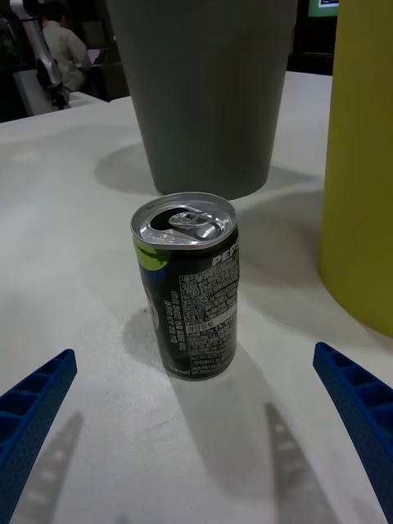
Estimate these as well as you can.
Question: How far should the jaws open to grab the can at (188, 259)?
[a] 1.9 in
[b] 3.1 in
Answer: a

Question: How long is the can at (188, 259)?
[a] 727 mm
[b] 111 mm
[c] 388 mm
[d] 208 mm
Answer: b

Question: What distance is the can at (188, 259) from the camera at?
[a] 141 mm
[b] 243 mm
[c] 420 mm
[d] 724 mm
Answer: a

